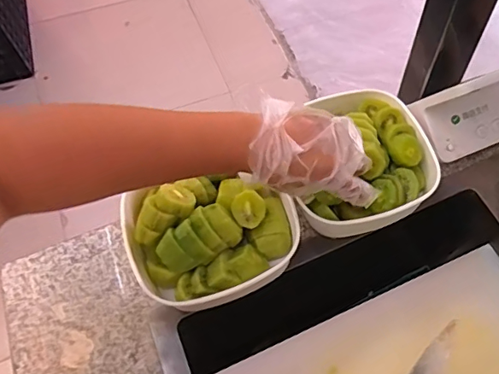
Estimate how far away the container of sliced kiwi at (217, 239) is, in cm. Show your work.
Edge pixels: (121, 233), (301, 233)
Actual size ≈ 18.6 cm
Apparent size = 301 − 121 = 180 px
Focal length ≈ 490 px
Depth = focal length × actual size / apparent size = 490 × 18.6 / 180 = 50.6 cm
